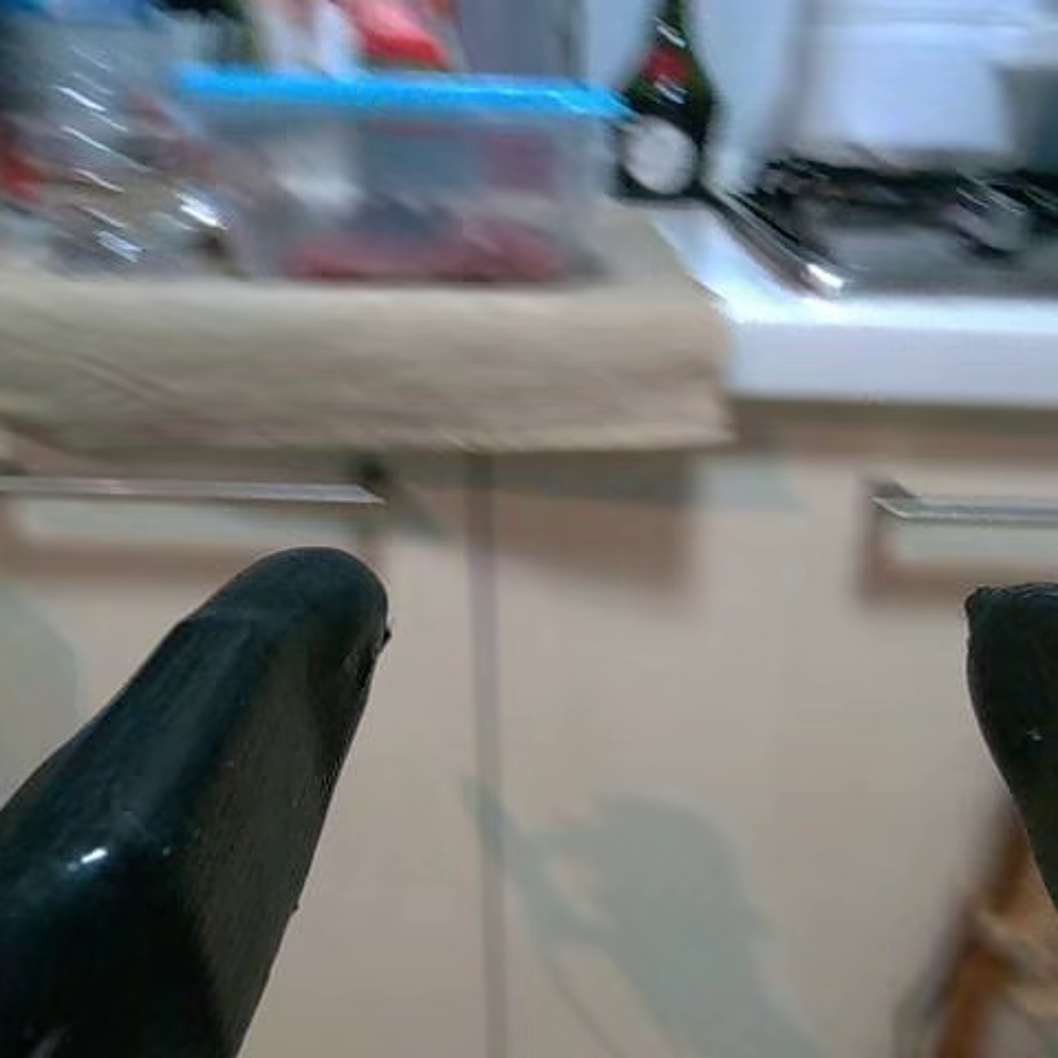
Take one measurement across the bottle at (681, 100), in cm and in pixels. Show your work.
Actual size ≈ 8.0 cm
Edges: (624, 97), (716, 102)
Size in the image = √((716 - 624)² + (102 - 97)²) = 92 px
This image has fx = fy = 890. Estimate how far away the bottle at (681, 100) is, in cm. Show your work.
Depth = focal length · actual size / size in the image = 890 · 8.0 / 92 = 77.4 cm
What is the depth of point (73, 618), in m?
0.460
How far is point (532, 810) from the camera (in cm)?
51.7
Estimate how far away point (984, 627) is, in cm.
9.9
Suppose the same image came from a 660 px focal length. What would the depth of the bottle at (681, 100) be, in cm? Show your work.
Depth = focal length · actual size / size in the image = 660 · 8.0 / 92 = 57.4 cm
